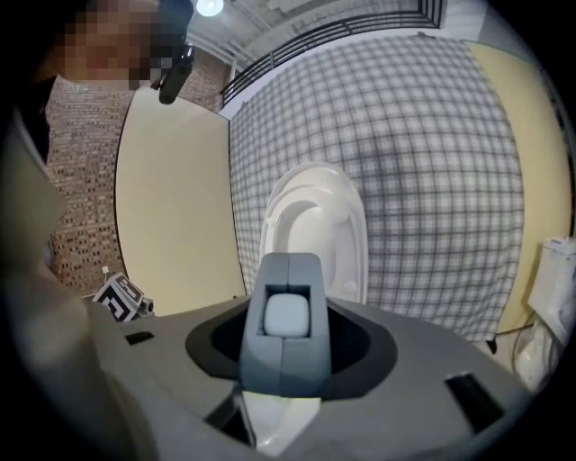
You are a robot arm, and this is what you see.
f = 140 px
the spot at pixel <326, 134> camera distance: 0.56 m
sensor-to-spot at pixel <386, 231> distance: 0.50 m
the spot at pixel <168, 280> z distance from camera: 0.72 m
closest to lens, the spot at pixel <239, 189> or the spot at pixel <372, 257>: The spot at pixel <372, 257>
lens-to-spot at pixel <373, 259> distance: 0.54 m
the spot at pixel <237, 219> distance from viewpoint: 1.19 m
